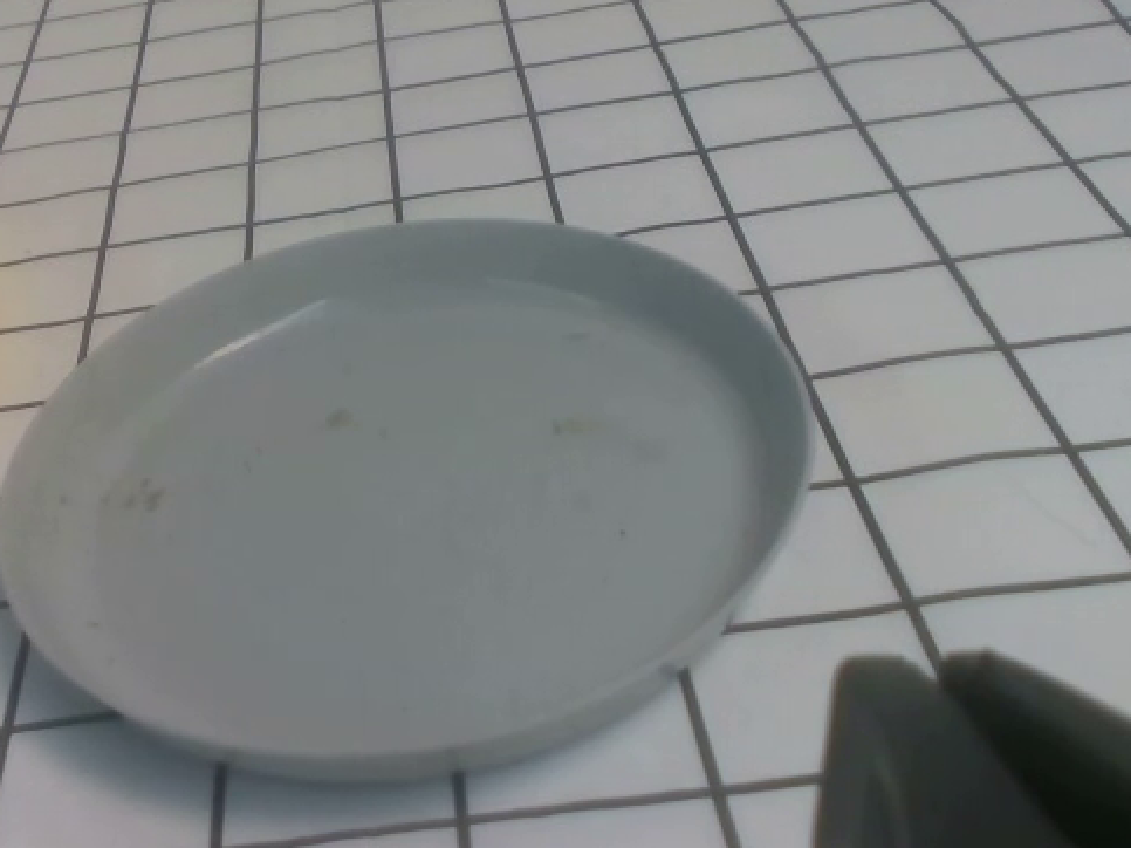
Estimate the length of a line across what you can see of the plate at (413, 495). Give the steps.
Physical size ≈ 19.1 cm
Edges: (0, 566), (809, 436)
Size in the image = sqrt((809 - 0)^2 + (566 - 436)^2) = 819 px
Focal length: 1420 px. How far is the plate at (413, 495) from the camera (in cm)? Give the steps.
Depth = focal length * physical size / size in the image = 1420 * 19.1 / 819 = 33.1 cm
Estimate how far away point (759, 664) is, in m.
0.296
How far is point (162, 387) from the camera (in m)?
0.400
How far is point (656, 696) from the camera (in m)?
0.295
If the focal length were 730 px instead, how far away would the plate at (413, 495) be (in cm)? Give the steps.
Depth = focal length * physical size / size in the image = 730 * 19.1 / 819 = 17.0 cm
